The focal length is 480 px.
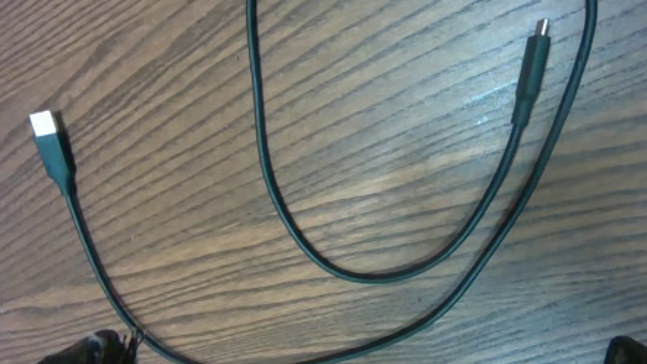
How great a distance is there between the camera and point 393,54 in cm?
20.6

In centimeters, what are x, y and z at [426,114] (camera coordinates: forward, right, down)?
(20.3, 4.5, -2.9)

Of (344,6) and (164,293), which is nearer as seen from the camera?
(344,6)

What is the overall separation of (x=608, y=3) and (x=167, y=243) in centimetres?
24.4

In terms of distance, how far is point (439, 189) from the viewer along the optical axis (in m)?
0.205

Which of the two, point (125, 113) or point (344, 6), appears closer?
point (344, 6)

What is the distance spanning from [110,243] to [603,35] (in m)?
0.279

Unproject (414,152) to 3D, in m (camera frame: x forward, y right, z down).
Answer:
(0.208, 0.041, -0.013)

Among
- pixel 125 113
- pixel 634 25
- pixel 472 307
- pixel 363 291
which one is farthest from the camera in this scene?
pixel 125 113

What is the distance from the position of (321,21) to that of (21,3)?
0.196 m

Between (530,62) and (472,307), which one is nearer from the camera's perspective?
(530,62)

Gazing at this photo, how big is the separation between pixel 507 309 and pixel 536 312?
0.040 ft

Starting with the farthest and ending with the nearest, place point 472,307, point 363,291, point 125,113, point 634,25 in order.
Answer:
1. point 125,113
2. point 363,291
3. point 472,307
4. point 634,25

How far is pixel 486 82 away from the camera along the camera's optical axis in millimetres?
191

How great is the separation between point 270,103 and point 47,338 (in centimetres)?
23.3

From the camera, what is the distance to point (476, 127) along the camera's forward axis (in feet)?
0.640

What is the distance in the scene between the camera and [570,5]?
17.3 centimetres

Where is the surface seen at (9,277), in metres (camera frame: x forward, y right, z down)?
(0.340, -0.209, 0.064)

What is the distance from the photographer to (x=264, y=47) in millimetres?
233

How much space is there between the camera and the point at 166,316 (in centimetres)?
28.5

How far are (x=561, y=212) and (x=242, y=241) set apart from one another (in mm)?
157

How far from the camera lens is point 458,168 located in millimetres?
201

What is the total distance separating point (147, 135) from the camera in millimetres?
272
